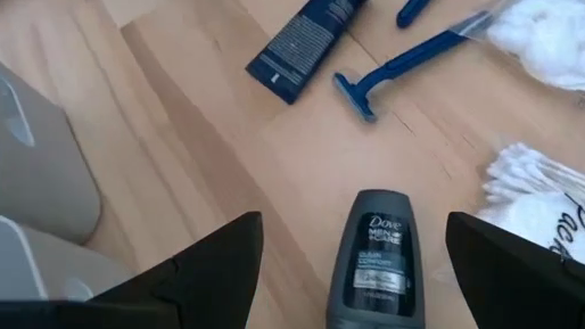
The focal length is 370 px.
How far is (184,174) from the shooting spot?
0.25 m

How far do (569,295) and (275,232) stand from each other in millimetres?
173

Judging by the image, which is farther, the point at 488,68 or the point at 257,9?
the point at 257,9

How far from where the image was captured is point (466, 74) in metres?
0.23

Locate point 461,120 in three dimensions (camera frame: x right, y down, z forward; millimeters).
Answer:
(104, -27, 219)

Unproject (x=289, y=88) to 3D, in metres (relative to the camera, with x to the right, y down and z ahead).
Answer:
(-0.001, -0.051, 0.249)

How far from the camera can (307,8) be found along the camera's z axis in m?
0.25

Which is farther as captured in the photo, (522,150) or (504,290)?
(522,150)

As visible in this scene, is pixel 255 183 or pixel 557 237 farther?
pixel 255 183

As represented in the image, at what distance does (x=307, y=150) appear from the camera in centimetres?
23.4

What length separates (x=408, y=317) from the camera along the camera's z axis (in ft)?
0.51

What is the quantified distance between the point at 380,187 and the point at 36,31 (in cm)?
31.6

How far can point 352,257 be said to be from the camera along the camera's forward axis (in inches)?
6.86

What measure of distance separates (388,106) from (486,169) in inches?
2.78

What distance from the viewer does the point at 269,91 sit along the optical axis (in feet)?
0.84

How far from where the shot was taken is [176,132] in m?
0.26

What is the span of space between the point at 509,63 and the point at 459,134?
62 millimetres

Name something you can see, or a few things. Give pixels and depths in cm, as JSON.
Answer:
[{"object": "grey Dove stick", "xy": [372, 269], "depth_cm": 16.8}]
